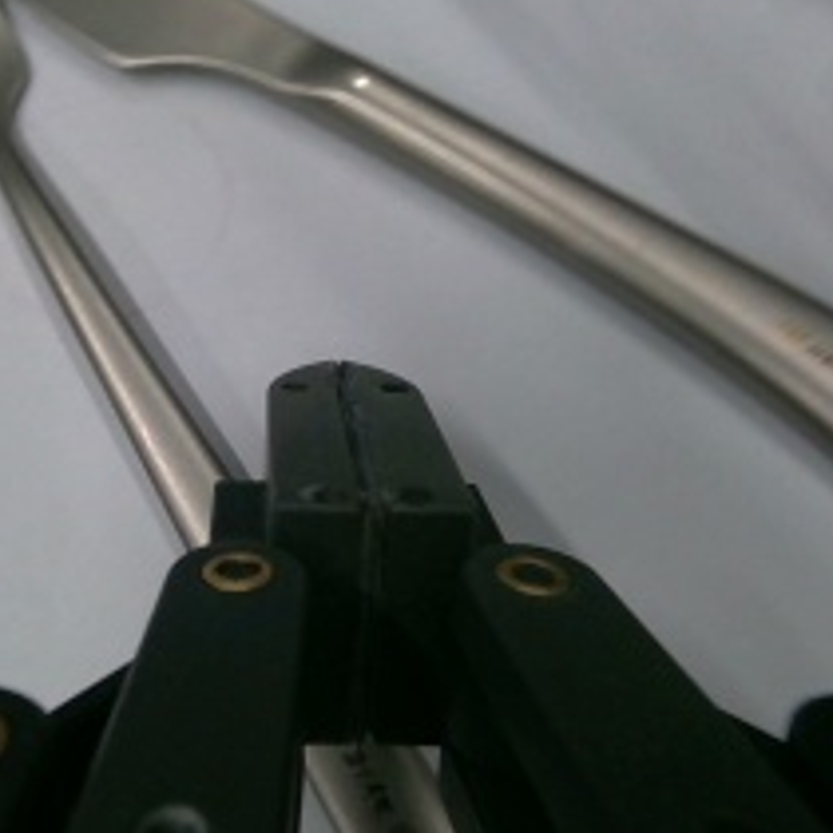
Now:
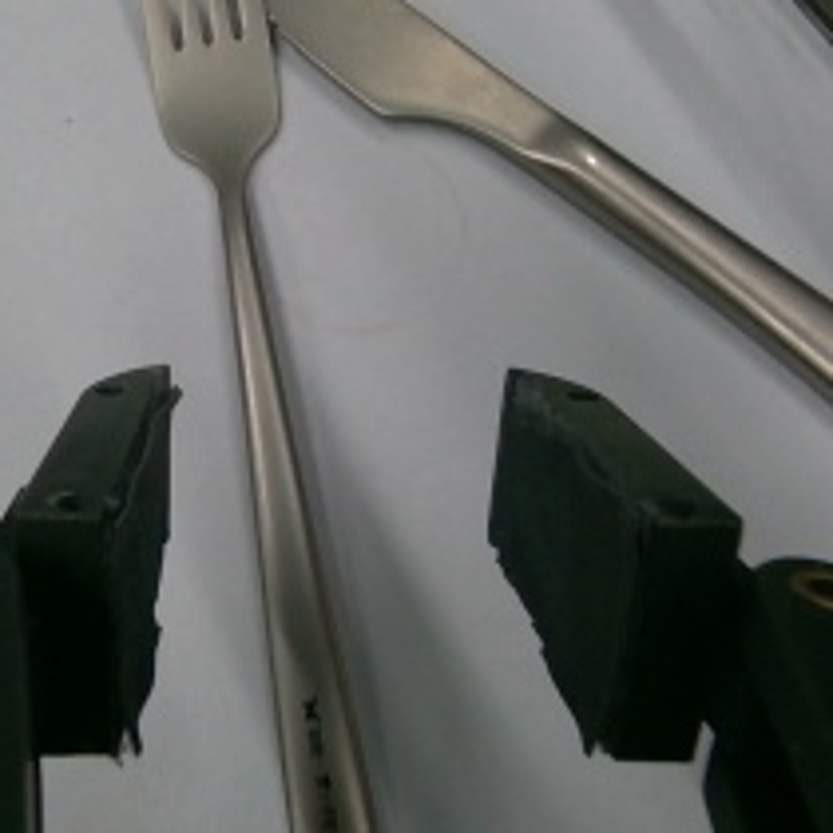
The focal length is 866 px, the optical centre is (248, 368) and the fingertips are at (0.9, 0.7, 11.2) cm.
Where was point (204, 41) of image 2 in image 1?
out of view
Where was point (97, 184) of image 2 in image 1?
out of view
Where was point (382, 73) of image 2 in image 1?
[117, 18]
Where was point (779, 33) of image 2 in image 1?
out of view
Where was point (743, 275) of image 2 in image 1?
[554, 195]
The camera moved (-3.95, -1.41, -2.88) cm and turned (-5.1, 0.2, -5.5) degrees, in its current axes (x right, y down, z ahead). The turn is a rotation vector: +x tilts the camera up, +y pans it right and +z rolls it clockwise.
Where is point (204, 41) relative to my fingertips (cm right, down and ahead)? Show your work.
Same point in image 1: out of view, so can't triangulate
Estimated depth ≈ 16.6 cm
Right of the camera = (x - centre x) × depth / focal length = (204 - 248) × 16.6 / 866 = -0.8 cm
Down from the camera = (y - centre y) × depth / focal length = (41 - 368) × 16.6 / 866 = -6.3 cm
Offset = (right, down, depth) - fingertips = (-0.8, -6.3, 16.6) - (0.9, 0.7, 11.2) = (-1.7, -7.0, 5.4) cm
Between the fingers? no
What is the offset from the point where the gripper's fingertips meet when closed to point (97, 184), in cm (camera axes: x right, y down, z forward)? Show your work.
Same point in image 1: out of view, so can't triangulate
Estimated depth ≈ 16.2 cm
Right of the camera = (x - centre x) × depth / focal length = (97 - 248) × 16.2 / 866 = -2.8 cm
Down from the camera = (y - centre y) × depth / focal length = (184 - 368) × 16.2 / 866 = -3.4 cm
Offset = (right, down, depth) - fingertips = (-2.8, -3.4, 16.2) - (0.9, 0.7, 11.2) = (-3.7, -4.1, 5.0) cm
Between the fingers? no
